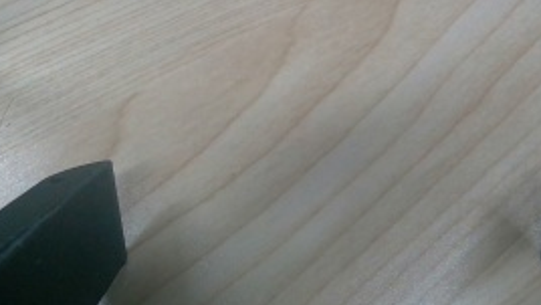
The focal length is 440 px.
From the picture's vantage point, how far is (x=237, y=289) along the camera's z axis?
105mm

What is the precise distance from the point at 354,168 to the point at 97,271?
6.7 cm

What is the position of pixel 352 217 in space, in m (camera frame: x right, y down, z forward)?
(0.021, 0.017, 0.112)

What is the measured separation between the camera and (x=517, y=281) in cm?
10.2

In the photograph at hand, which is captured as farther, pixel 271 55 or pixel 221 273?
pixel 271 55

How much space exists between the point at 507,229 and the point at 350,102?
0.179 feet

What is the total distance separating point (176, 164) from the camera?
120 millimetres

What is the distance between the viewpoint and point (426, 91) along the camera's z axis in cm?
12.8

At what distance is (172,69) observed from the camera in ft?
0.441

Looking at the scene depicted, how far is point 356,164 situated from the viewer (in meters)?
0.118

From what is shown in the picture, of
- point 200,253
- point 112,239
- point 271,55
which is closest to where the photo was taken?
point 112,239

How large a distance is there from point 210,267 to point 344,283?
33 mm

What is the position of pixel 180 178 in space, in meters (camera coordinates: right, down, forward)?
(-0.024, 0.007, 0.119)

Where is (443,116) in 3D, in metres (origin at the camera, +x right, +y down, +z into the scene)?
(0.050, -0.010, 0.124)

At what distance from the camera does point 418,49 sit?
0.135 metres

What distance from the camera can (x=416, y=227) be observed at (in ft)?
0.359

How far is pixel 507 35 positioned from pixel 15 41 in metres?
0.153

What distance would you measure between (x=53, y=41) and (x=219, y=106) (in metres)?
0.057

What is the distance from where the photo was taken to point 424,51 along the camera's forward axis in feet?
0.442

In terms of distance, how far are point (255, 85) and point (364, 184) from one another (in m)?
0.043

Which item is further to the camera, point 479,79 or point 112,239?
point 479,79

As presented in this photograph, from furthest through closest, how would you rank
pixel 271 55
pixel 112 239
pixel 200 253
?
1. pixel 271 55
2. pixel 200 253
3. pixel 112 239

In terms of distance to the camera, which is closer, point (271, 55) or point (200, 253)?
point (200, 253)
